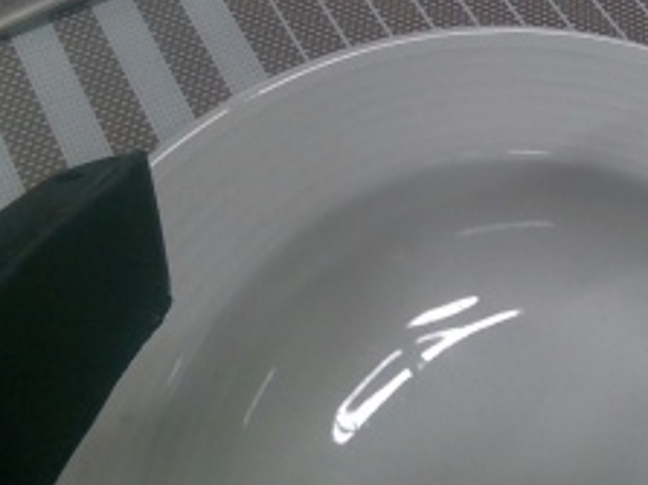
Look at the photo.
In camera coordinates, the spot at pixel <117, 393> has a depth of 122 millimeters.
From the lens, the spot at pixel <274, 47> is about 180 millimeters away.
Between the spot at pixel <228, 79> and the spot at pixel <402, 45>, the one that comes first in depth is the spot at pixel <402, 45>.
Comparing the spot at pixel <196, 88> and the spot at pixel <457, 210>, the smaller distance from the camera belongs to the spot at pixel <457, 210>.
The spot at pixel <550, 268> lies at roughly 145 millimeters from the camera.
